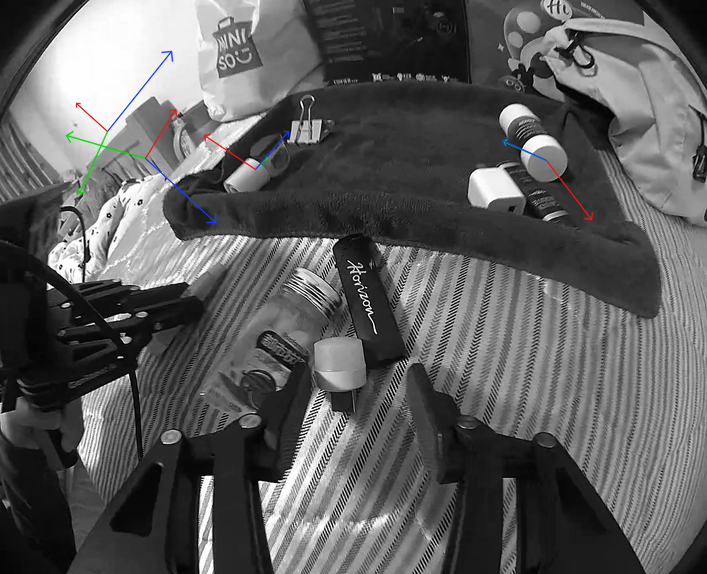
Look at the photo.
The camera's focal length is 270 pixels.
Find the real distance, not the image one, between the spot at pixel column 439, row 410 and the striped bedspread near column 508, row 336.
2.6 inches

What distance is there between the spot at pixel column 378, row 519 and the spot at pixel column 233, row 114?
21.3 inches

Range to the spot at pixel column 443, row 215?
4.9 inches

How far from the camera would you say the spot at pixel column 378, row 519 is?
3.7 inches

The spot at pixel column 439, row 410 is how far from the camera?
3.3 inches

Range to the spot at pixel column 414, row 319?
5.5 inches

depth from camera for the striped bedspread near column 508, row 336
4.8 inches

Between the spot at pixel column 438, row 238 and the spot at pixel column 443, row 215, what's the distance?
0.8 inches

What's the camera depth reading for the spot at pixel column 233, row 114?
13.8 inches

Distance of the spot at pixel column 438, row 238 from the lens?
5.6 inches

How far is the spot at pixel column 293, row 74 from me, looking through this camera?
11.5 inches

